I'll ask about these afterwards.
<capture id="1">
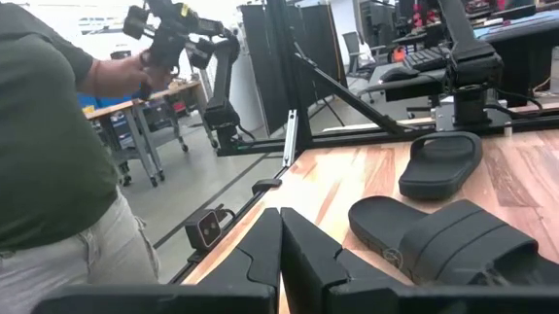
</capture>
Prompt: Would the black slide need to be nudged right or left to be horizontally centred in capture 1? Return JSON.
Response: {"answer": "left"}

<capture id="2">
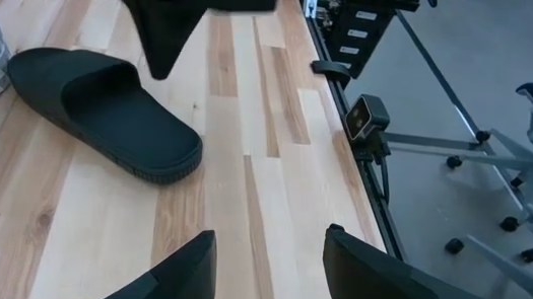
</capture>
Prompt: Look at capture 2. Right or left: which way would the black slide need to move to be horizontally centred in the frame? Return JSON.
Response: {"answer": "right"}

